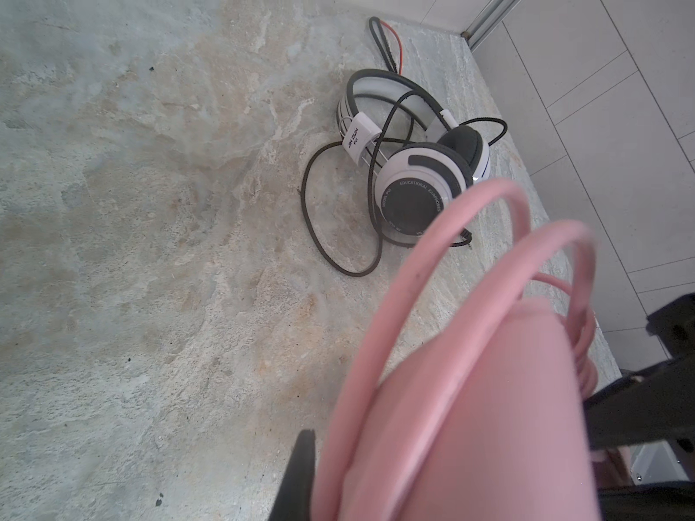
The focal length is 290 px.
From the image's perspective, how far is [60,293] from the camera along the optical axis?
0.609ft

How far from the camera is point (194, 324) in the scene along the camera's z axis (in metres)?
0.23

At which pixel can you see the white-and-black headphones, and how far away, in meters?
(415, 194), 0.314 meters

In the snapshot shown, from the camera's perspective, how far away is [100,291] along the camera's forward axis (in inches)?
7.81

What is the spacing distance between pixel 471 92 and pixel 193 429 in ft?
2.23

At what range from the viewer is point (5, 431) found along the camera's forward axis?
0.15 metres

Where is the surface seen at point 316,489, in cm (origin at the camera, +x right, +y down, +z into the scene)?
(-0.8, 5.2, 6.7)

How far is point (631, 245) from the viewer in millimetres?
590

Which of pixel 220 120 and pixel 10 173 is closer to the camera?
pixel 10 173

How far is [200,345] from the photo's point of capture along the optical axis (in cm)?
22.3

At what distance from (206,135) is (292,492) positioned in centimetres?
30.3

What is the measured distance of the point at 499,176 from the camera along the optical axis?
22.15 inches

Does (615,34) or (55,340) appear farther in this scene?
(615,34)

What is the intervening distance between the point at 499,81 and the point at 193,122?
2.227 ft

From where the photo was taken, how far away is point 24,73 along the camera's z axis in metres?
0.22

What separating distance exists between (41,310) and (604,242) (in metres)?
0.83

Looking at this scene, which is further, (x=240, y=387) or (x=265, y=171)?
(x=265, y=171)

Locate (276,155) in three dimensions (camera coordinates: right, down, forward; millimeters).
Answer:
(-80, -107, 320)
